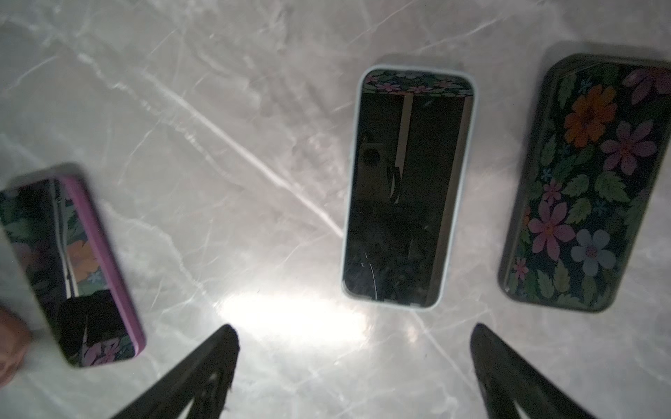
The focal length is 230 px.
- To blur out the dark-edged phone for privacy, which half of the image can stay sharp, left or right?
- left
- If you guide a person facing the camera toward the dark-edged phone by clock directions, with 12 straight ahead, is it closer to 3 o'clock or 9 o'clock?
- 9 o'clock
